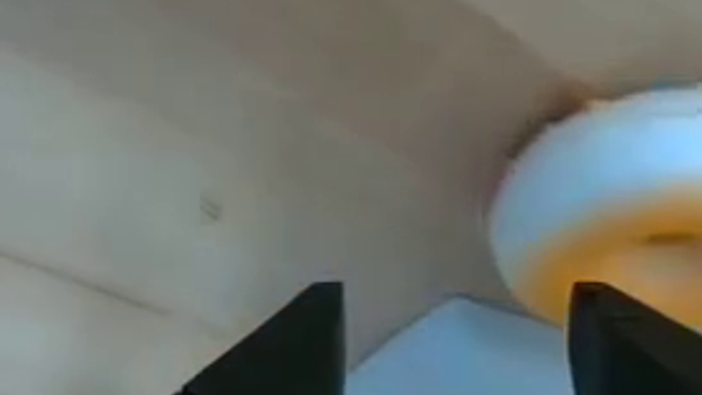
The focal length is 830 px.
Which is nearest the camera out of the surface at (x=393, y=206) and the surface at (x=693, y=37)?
the surface at (x=693, y=37)
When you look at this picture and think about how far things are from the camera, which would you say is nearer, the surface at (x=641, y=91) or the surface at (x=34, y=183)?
the surface at (x=641, y=91)
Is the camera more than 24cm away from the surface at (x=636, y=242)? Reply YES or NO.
NO
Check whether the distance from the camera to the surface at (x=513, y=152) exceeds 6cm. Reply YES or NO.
YES
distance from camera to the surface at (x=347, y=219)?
about 14.2cm
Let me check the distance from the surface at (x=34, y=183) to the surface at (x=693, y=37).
about 10.2cm
